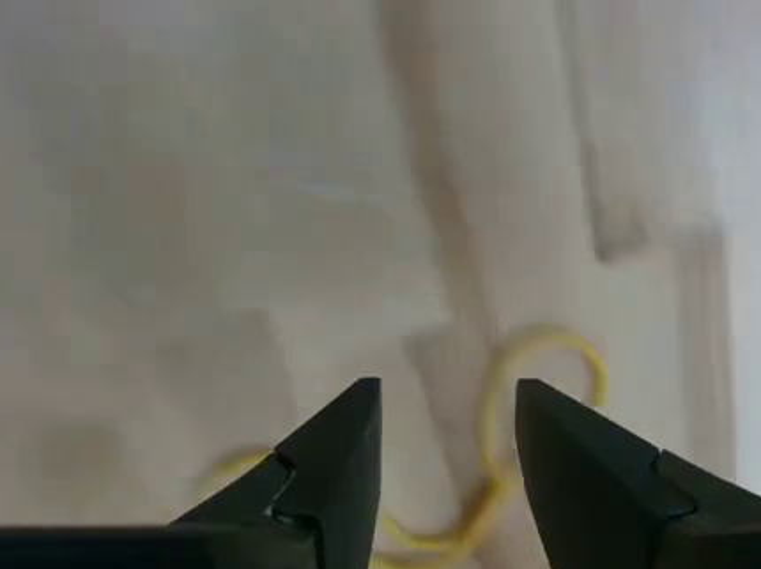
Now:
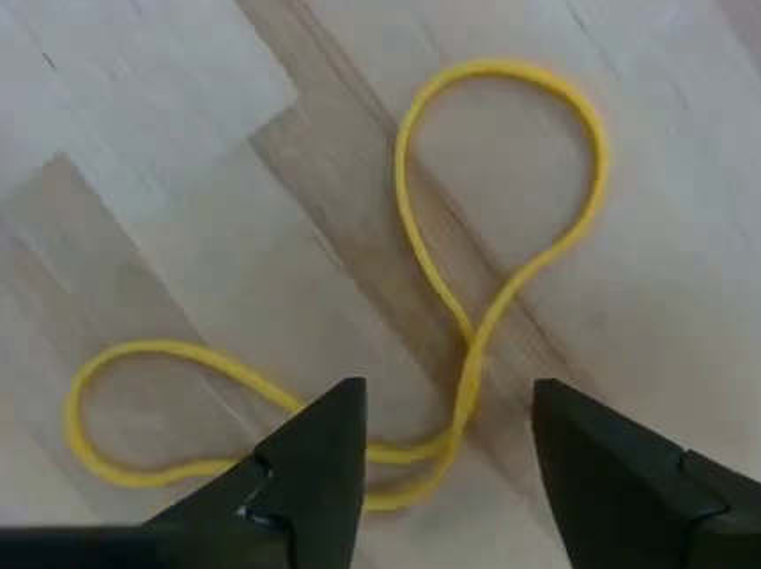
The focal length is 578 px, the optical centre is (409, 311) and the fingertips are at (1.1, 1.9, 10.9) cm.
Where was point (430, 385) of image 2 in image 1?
[457, 506]
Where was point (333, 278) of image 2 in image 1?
[427, 439]
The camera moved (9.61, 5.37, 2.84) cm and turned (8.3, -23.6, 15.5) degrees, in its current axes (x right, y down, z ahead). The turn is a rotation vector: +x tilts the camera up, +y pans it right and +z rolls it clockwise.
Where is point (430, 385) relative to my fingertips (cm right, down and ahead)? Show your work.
Same point in image 1: (457, 506)
Lens distortion: small
Corrected for the turn = (457, 506) rotated by (-8.3, 23.6, -15.5) degrees = (811, 583)
Shift in x = 811 - 430 = 381 px
Pixels from centre = 811 - 409 = 402 px
Depth = (focal length * move right - pixels from centre * move ahead) / shift = (578 * 9.61 - 402 * 2.84) / 381 = (5554.58 - 1141.68) / 381 = 4412.9 / 381 = 11.6 cm
Right of the camera = (x - centre x) * depth / focal length = (430 - 409) * 11.6 / 578 = 0.4 cm
Down from the camera = (y - centre y) * depth / focal length = (385 - 311) * 11.6 / 578 = 1.5 cm
From the fingertips = (right, down, depth) - fingertips = (0.4, 1.5, 11.6) - (1.1, 1.9, 10.9) = (-0.7, -0.4, 0.7) cm
If I closed now, would that point be between the fingertips? maybe
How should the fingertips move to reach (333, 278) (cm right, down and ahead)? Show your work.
Same point in image 1: (427, 439)
Lens distortion: small
Corrected for the turn = (427, 439) rotated by (-8.3, 23.6, -15.5) degrees = (742, 505)
Shift in x = 742 - 333 = 409 px
Pixels from centre = 742 - 409 = 333 px
Depth = (focal length * move right - pixels from centre * move ahead) / shift = (578 * 9.61 - 333 * 2.84) / 409 = (5554.58 - 945.72) / 409 = 4608.86 / 409 = 11.3 cm
Right of the camera = (x - centre x) * depth / focal length = (333 - 409) * 11.3 / 578 = -1.5 cm
Down from the camera = (y - centre y) * depth / focal length = (278 - 311) * 11.3 / 578 = -0.6 cm
From the fingertips = (right, down, depth) - fingertips = (-1.5, -0.6, 11.3) - (1.1, 1.9, 10.9) = (-2.6, -2.5, 0.4) cm
If I closed now, would that point be between the fingertips? no
